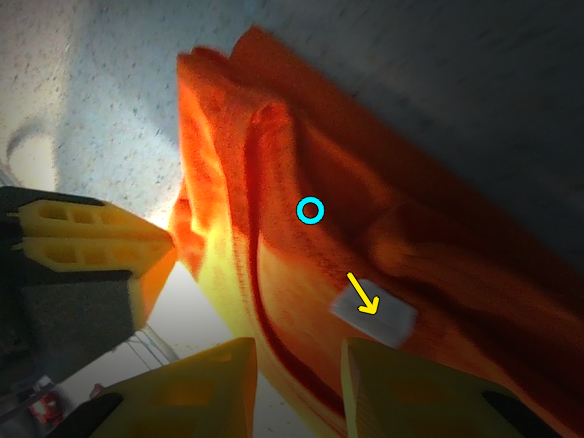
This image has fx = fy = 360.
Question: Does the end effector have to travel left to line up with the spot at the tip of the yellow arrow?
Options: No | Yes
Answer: No

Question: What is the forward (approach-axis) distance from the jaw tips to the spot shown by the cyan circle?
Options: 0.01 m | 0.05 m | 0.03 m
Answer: 0.05 m

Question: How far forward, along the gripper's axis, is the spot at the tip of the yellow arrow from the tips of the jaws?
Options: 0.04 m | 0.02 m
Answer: 0.02 m

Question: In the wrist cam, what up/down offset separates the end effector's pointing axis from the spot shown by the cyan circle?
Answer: 0.02 m up

